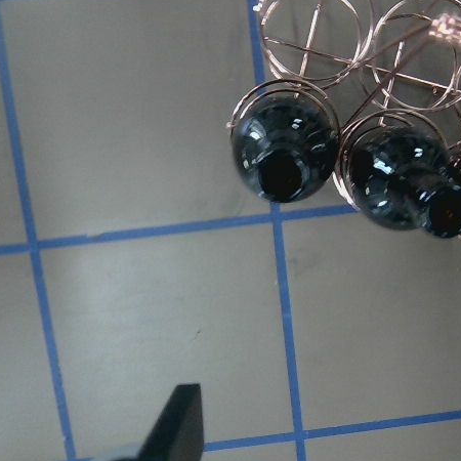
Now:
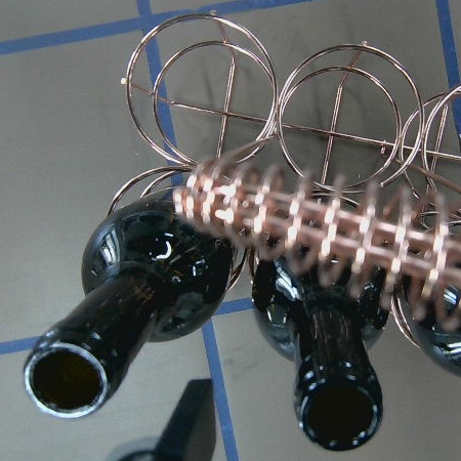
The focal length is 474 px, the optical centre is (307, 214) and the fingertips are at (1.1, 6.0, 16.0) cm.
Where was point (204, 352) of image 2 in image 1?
[273, 252]
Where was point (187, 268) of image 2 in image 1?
[314, 146]
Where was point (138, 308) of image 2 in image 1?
[298, 158]
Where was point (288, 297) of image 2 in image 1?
[384, 173]
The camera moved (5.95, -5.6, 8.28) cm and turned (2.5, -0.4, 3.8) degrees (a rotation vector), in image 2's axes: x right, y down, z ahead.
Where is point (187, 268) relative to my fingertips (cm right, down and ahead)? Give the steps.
In image 1: (314, 146)
Lens distortion: small
Corrected for the turn = (314, 146) rotated by (-2.5, 0.4, -3.8) degrees = (313, 167)
Parallax in x = 313 - 187 = 126 px
Pixels from centre = 313 - 307 = 6 px
Depth = (focal length · move right - pixels from centre · move ahead) / parallax = (474 · 5.95 - 6 · 8.28) / 126 = (2820.3 - 49.68) / 126 = 2770.62 / 126 = 22.0 cm
Right of the camera = (x - centre x) · depth / focal length = (187 - 307) · 22.0 / 474 = -5.6 cm
Down from the camera = (y - centre y) · depth / focal length = (268 - 214) · 22.0 / 474 = 2.5 cm
Offset = (right, down, depth) - fingertips = (-5.6, 2.5, 22.0) - (1.1, 6.0, 16.0) = (-6.7, -3.5, 6.0) cm
Between the fingers? no
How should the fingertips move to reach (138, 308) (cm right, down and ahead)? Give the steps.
In image 1: (298, 158)
Lens distortion: small
Corrected for the turn = (298, 158) rotated by (-2.5, 0.4, -3.8) degrees = (298, 179)
Parallax in x = 298 - 138 = 160 px
Pixels from centre = 298 - 307 = -9 px
Depth = (focal length · move right - pixels from centre · move ahead) / parallax = (474 · 5.95 - (-9) · 8.28) / 160 = (2820.3 - (-74.52)) / 160 = 2894.82 / 160 = 18.1 cm
Right of the camera = (x - centre x) · depth / focal length = (138 - 307) · 18.1 / 474 = -6.5 cm
Down from the camera = (y - centre y) · depth / focal length = (308 - 214) · 18.1 / 474 = 3.6 cm
Offset = (right, down, depth) - fingertips = (-6.5, 3.6, 18.1) - (1.1, 6.0, 16.0) = (-7.6, -2.4, 2.1) cm
Between the fingers? no
